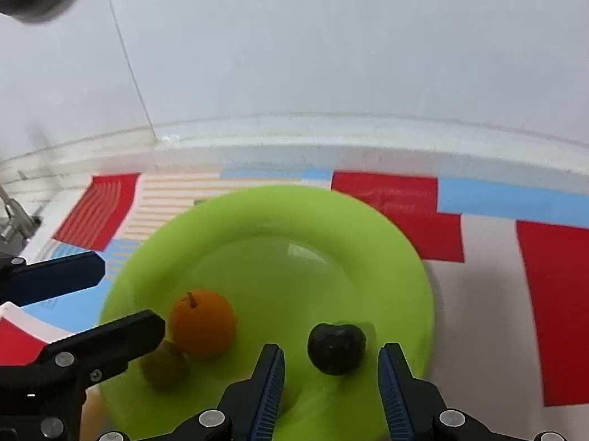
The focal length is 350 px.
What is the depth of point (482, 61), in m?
0.201
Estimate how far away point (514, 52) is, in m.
0.187
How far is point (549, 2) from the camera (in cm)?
14.8
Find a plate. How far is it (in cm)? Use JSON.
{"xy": [291, 233], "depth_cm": 24.9}
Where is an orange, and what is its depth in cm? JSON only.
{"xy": [204, 324], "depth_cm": 17.4}
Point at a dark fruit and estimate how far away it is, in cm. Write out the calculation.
Location: (337, 346)
Edge pixels: (307, 348), (364, 351)
Size in pixels = √((364 - 307)² + (351 - 348)²) = 57 px
Physical size ≈ 3.0 cm
Depth = focal length · physical size / size in pixels = 350 · 3.0 / 57 = 18.4 cm
